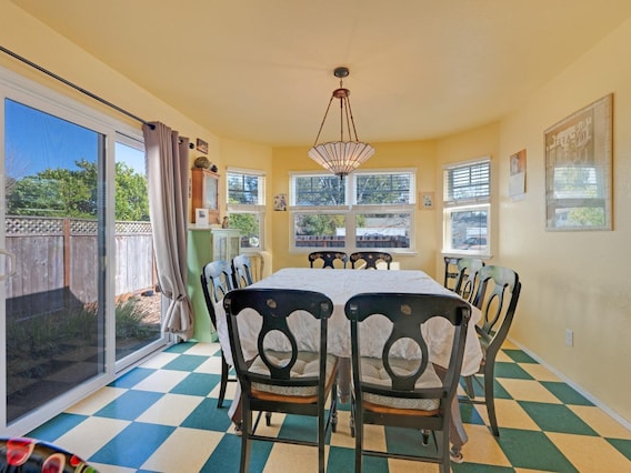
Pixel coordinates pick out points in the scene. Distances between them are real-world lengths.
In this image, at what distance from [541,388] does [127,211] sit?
3.81 m

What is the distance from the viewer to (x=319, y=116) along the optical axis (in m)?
3.54

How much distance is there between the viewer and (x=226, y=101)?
320cm

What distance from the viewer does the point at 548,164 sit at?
2809 mm

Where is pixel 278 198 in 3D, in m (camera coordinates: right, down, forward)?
(-0.58, -0.59, 4.85)

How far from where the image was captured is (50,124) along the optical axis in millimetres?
2135

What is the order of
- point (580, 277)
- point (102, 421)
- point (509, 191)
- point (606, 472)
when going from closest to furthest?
point (606, 472) → point (102, 421) → point (580, 277) → point (509, 191)

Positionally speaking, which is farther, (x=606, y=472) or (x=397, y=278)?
(x=397, y=278)

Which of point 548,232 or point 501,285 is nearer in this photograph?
point 501,285

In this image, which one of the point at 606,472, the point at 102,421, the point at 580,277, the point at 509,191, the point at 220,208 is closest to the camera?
the point at 606,472

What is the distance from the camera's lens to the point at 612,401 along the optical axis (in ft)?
6.84

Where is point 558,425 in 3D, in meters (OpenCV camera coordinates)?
(1.53, 1.19, 1.97)

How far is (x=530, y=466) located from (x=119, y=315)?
315 centimetres

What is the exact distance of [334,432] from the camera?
192cm

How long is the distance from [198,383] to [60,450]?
217cm

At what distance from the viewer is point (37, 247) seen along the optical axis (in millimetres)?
2071

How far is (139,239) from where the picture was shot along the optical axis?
3.05 metres

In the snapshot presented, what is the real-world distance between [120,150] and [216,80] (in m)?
1.05

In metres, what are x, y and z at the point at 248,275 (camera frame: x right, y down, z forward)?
(-0.60, 0.35, 2.81)

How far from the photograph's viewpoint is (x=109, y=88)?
2548 mm

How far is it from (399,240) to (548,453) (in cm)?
310

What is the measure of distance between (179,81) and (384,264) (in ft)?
10.9
